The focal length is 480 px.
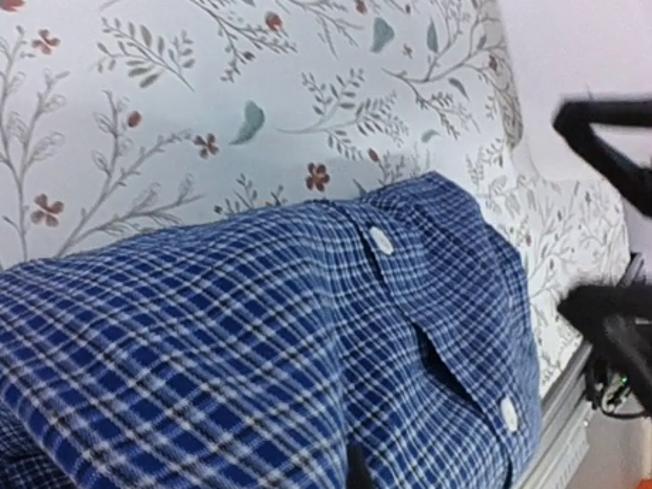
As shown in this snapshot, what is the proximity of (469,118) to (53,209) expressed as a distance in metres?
0.31

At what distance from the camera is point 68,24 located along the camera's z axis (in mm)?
181

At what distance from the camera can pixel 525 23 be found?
14.31 inches

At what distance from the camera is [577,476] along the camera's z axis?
19.58 inches

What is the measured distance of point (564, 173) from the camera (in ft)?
1.24

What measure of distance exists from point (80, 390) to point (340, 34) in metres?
0.27

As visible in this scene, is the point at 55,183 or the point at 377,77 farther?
the point at 377,77

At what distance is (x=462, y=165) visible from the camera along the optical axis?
0.36 m

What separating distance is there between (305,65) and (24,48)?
0.507ft

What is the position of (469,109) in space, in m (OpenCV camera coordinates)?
(0.117, -0.108, 0.370)

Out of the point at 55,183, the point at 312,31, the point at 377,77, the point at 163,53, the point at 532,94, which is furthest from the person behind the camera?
the point at 532,94

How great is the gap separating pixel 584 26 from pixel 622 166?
0.21m

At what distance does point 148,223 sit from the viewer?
20.5cm

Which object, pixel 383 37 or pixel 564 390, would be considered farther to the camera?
pixel 564 390

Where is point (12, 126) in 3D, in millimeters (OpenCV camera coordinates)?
(-130, -47, 167)

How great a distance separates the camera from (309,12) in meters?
0.27

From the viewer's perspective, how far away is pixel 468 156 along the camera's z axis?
0.36 metres

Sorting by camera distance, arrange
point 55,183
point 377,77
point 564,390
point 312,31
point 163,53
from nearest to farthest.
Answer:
1. point 55,183
2. point 163,53
3. point 312,31
4. point 377,77
5. point 564,390

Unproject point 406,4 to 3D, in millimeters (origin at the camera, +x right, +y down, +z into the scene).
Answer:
(61, -179, 329)

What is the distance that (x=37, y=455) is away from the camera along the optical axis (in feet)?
0.40

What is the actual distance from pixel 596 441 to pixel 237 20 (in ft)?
2.06

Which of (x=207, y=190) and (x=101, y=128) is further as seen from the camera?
(x=207, y=190)

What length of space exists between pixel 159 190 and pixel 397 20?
21.8cm
